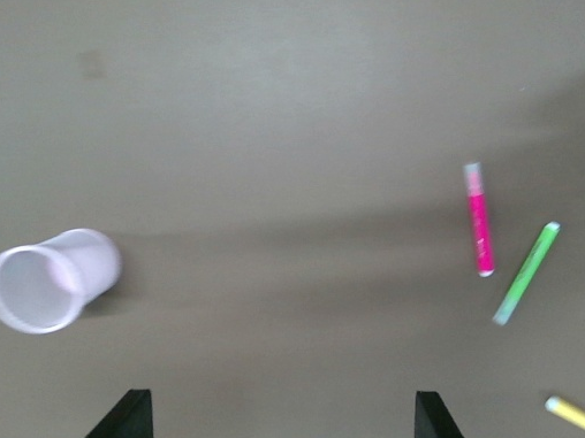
The fingertips would come level with the pink marker after a forward move of 34 centimeters.
The tool-frame vertical offset from the gripper line to the pink marker comes out to 6 centimeters up.
The forward distance from the fingertips along the gripper's axis to the cup is 33 centimeters.
Aligning the TCP with the pink marker requires a shift to the right.
To line up with the cup, the gripper must shift left.
